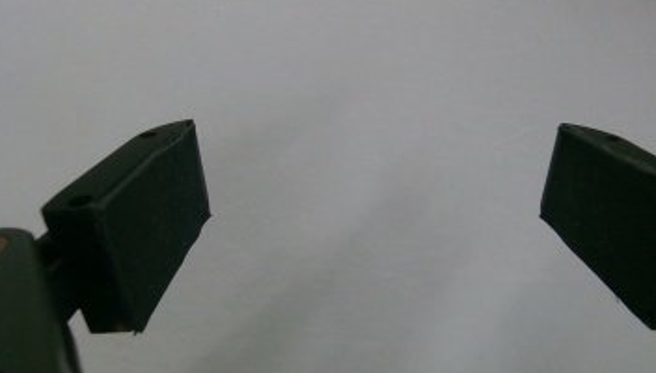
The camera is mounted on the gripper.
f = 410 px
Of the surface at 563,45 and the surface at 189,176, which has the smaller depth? surface at 189,176
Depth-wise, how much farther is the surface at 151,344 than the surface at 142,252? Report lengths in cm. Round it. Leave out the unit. 7
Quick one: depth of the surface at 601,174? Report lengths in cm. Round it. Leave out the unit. 8
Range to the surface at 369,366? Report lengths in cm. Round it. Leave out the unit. 14
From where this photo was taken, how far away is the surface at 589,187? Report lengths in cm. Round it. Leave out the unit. 8
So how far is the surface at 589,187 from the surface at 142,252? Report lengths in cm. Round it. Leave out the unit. 9
